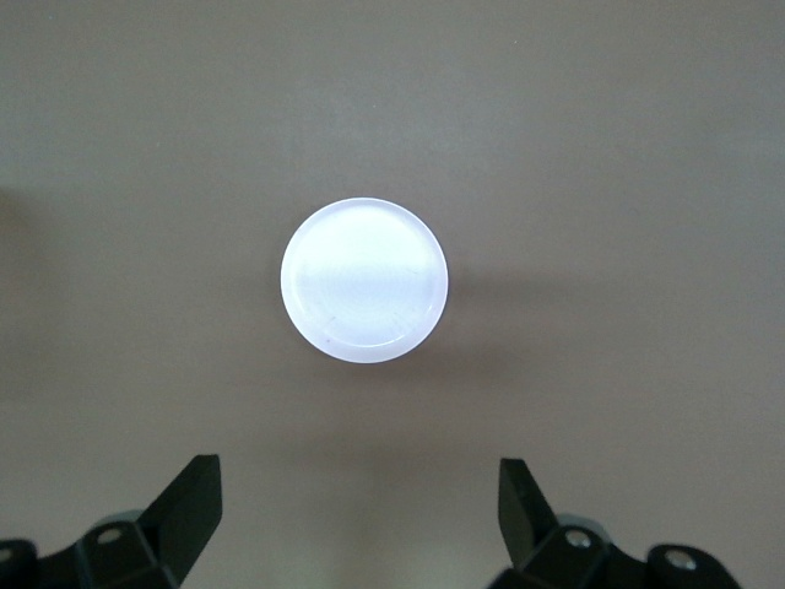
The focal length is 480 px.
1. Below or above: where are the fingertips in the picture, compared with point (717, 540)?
above
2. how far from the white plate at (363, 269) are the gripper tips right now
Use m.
~0.386 m
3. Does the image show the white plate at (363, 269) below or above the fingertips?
above
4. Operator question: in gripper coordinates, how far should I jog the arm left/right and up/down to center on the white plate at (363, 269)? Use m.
left: 0.022 m, then up: 0.047 m
